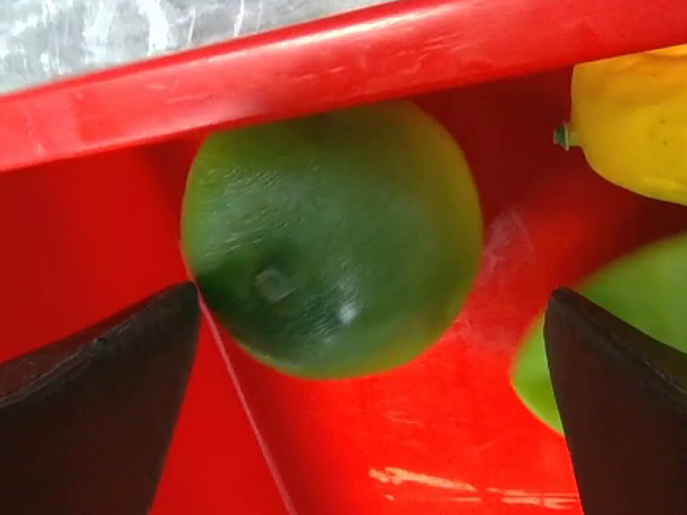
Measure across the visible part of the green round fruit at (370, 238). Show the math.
Physical size ~ 6.7 cm
Edge pixels: (190, 271), (481, 219)
Size in the image = sqrt((481 - 190)**2 + (271 - 219)**2) = 296 px
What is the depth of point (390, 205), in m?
0.129
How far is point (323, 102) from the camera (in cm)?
9.5
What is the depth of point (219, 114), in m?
0.100
